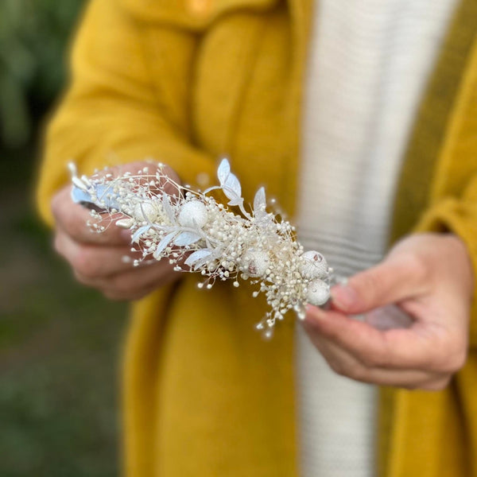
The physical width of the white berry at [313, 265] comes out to 0.7 in.
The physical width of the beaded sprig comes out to 2.5 in.
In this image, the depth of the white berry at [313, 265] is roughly 22.2 in.
